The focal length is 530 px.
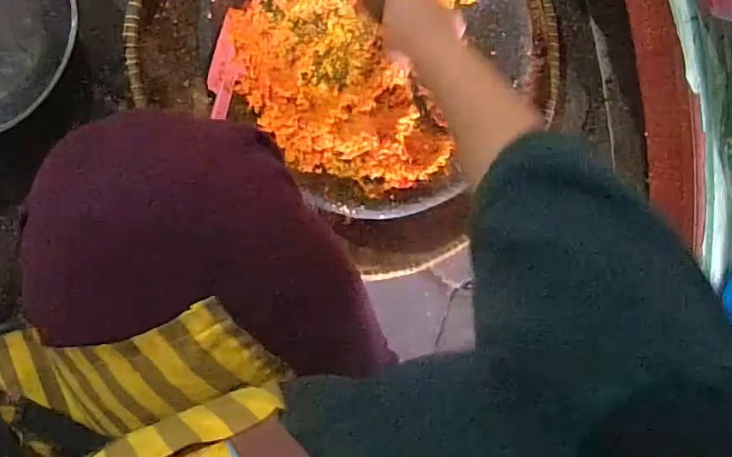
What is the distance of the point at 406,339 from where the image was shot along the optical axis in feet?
2.631

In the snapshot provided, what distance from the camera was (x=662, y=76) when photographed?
0.475m

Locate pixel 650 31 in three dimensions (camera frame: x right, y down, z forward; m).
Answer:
(0.310, -0.192, 0.468)

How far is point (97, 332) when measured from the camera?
0.909 ft

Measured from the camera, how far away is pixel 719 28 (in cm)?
44.4

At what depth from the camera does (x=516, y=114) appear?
426 millimetres

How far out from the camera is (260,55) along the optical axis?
0.522 m

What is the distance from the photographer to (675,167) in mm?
501

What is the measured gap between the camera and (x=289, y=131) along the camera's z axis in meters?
0.547

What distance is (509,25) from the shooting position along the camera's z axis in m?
0.614
